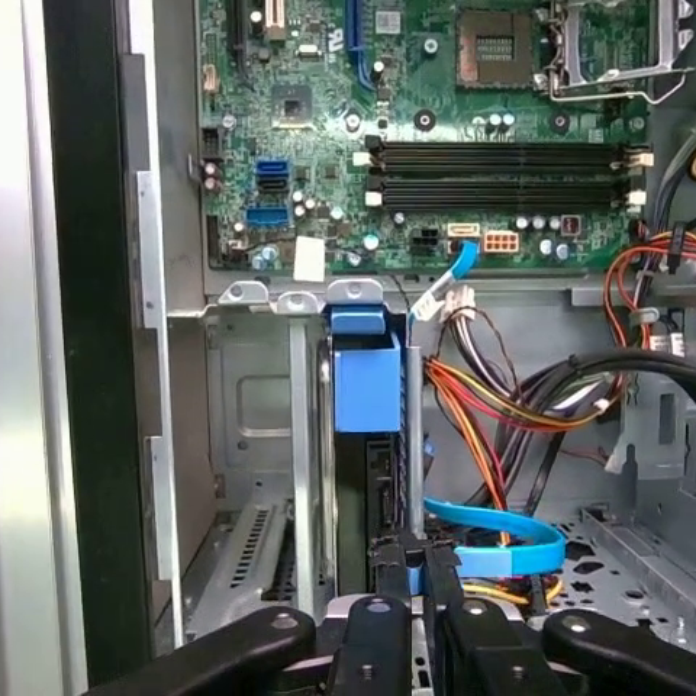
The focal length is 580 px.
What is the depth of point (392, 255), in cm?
31.3
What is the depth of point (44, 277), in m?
0.32
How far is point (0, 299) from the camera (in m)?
0.32
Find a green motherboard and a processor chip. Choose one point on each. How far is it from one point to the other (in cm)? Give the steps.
Green motherboard: pixel (337, 102), depth ≈ 30.5 cm
Processor chip: pixel (495, 39), depth ≈ 30.5 cm
Difference across the image ≈ 9.1 cm
Depth difference = 30.5 - 30.5 = 0.0 cm
Total distance = √(difference across the image² + depth difference²) = √(9.1² + 0.0²) = 9.1 cm
